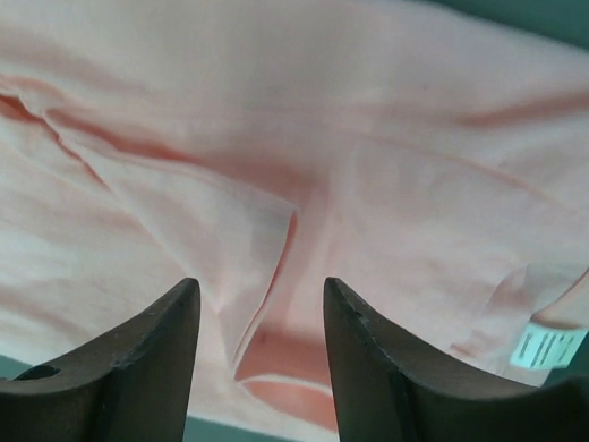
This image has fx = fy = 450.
Q1. camera to the spot at pixel [500, 18] distance pls
Use a full sentence.
A1. The distance between the camera and the spot at pixel [500, 18] comes out to 6.6 in.

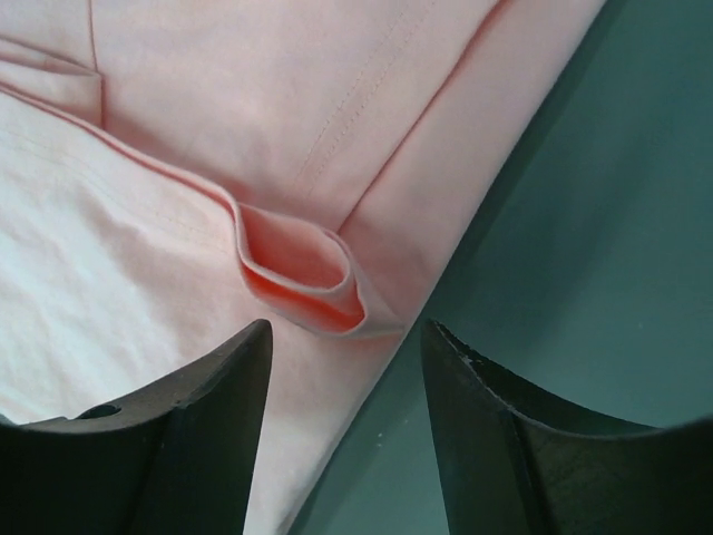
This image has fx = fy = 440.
Q2. camera to the spot at pixel [373, 474] distance pls
Use a full sentence.
A2. The distance between the camera and the spot at pixel [373, 474] comes out to 7.9 in.

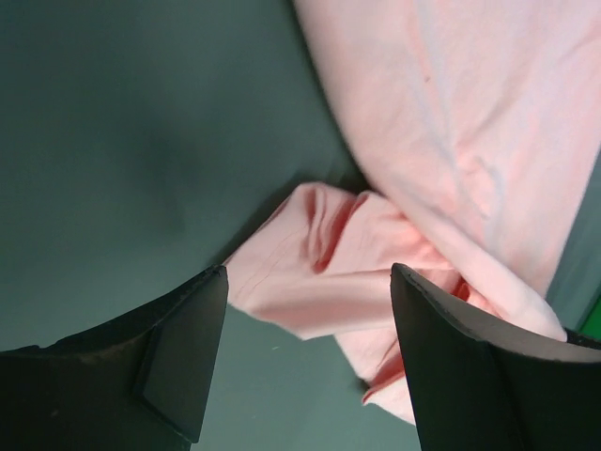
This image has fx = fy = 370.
Q3. camera to the spot at pixel [419, 382] distance pls
Use a full sentence.
A3. The distance between the camera and the spot at pixel [419, 382] comes out to 4.3 in.

